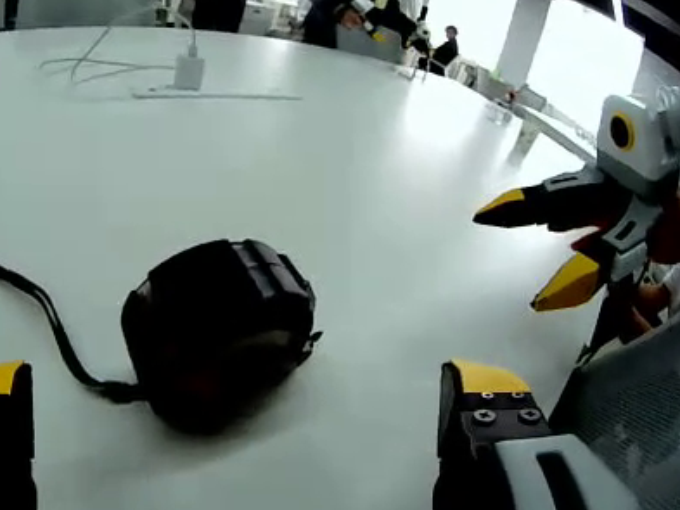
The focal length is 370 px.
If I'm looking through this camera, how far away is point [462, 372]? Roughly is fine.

about 11 centimetres

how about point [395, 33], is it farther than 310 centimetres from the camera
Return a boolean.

false

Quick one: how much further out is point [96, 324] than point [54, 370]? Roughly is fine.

about 3 centimetres

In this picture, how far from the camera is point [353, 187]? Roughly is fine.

about 41 centimetres

